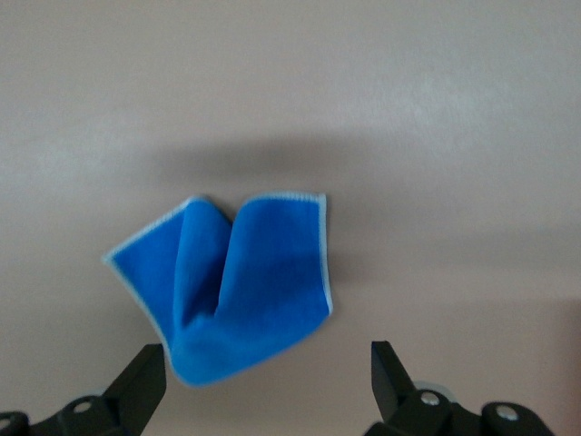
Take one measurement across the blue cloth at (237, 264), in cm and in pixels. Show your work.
Physical span ≈ 14.6 cm
Edge pixels: (195, 198), (289, 346)
Apparent span = sqrt((289 - 195)^2 + (346 - 198)^2) = 175 px
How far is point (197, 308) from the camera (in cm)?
25.1
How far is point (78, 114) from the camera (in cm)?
29.9
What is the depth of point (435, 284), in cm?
28.7
